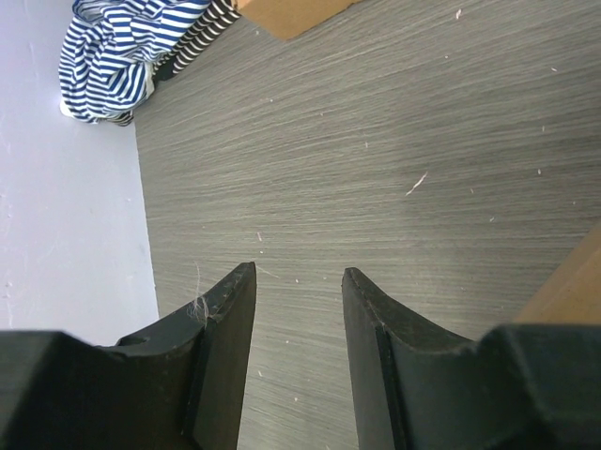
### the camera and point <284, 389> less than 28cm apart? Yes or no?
no

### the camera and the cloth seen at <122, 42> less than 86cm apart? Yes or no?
yes

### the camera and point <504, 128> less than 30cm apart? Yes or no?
yes

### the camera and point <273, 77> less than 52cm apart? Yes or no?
yes

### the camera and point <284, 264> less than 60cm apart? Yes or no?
yes

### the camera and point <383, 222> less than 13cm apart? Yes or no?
no

